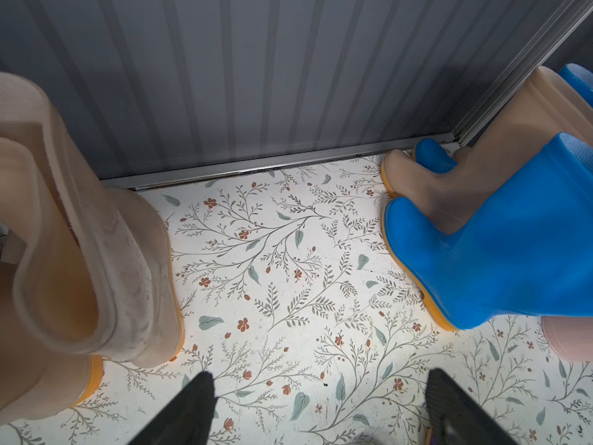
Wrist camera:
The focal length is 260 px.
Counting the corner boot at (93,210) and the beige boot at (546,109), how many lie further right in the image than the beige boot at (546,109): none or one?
none
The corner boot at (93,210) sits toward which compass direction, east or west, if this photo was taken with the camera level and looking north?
west
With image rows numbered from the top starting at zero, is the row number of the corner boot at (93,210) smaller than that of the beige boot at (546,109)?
no
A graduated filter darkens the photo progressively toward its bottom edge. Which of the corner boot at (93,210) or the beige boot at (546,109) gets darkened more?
the corner boot
